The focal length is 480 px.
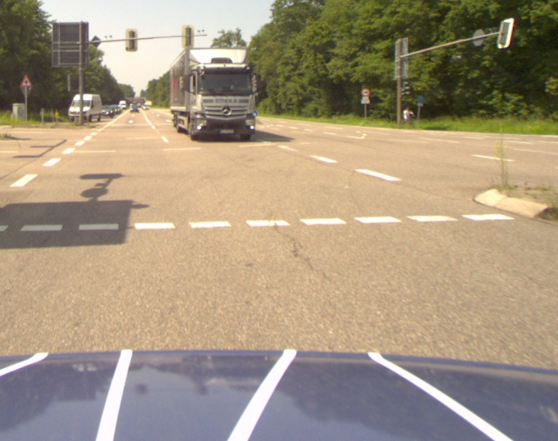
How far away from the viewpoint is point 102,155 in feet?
46.9

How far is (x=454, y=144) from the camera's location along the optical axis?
22731mm

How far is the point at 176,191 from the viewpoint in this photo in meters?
8.88

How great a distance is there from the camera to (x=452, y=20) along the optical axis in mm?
43713

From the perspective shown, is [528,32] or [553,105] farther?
[553,105]

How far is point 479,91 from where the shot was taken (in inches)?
1772

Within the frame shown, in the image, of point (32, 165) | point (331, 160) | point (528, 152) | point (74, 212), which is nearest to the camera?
point (74, 212)

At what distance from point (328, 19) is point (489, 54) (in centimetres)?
2048

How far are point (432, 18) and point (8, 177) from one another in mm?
43121

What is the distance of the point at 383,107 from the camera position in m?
50.0

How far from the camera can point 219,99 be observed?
1852cm

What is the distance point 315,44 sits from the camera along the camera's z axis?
191 ft

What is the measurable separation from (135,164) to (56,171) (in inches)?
88.8

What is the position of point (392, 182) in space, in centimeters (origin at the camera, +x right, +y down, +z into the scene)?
(204, -80, 1075)

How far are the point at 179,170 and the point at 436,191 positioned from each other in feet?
17.2

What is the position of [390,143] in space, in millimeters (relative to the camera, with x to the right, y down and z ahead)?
(4257, -3279, 22053)

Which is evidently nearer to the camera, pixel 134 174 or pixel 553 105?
pixel 134 174

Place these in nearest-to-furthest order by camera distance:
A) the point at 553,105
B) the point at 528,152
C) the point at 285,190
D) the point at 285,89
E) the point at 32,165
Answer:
1. the point at 285,190
2. the point at 32,165
3. the point at 528,152
4. the point at 553,105
5. the point at 285,89

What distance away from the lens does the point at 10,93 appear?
40.5 m

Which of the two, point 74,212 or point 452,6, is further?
point 452,6

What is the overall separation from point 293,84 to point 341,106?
31.6 ft

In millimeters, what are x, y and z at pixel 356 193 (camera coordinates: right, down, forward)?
(1222, -521, 9436)

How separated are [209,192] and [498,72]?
136 ft
